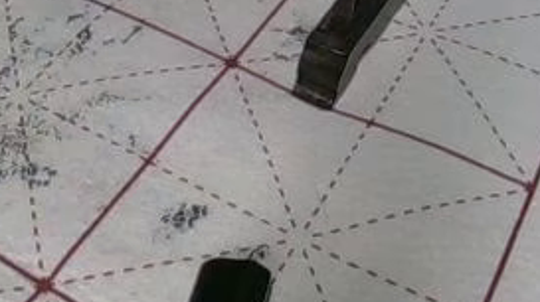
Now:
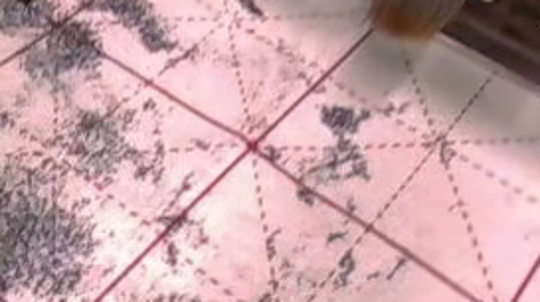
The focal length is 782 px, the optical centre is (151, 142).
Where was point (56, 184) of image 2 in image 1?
out of view
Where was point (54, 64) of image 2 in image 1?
out of view
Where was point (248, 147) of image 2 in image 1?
out of view
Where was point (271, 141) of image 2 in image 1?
out of view
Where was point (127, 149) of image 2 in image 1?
out of view
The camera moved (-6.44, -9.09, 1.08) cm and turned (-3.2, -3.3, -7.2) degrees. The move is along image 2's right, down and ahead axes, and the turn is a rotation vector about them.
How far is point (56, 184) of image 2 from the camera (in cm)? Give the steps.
In image 1: out of view, so can't triangulate
Depth: about 26.6 cm
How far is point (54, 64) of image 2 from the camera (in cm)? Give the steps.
In image 1: out of view, so can't triangulate
Depth: about 30.1 cm
